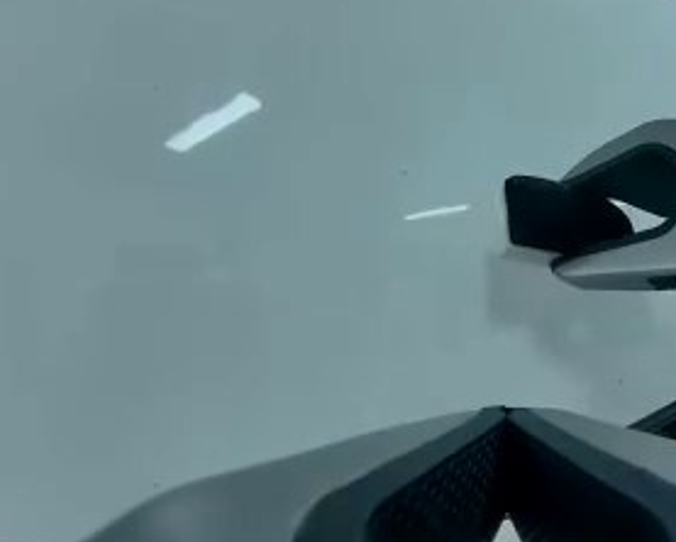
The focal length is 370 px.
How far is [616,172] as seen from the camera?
18.2 centimetres

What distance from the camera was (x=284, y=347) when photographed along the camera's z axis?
0.268 m

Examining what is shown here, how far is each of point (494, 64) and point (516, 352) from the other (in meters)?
0.284

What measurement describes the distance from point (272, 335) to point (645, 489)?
242 millimetres

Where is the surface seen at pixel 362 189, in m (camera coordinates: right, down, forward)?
(0.017, -0.062, 0.285)

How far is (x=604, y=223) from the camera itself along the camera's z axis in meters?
0.196

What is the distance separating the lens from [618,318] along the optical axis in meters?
0.289

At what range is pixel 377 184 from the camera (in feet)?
0.940

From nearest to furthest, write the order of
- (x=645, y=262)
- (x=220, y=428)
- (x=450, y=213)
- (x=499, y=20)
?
(x=645, y=262) < (x=220, y=428) < (x=450, y=213) < (x=499, y=20)

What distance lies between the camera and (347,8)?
0.305m

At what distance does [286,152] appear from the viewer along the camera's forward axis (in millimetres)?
284

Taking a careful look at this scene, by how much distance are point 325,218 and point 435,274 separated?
0.305 ft

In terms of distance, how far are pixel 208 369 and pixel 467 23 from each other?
0.383 metres

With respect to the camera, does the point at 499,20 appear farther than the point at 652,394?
Yes

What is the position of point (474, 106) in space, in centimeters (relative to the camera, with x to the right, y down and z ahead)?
(11.6, -15.4, 30.4)

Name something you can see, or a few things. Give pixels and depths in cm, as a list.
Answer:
- eraser [562, 211]: 19.7 cm
- whiteboard [211, 150]: 28.0 cm

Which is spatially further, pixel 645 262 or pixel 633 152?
pixel 633 152

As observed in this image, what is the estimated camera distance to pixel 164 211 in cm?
27.3
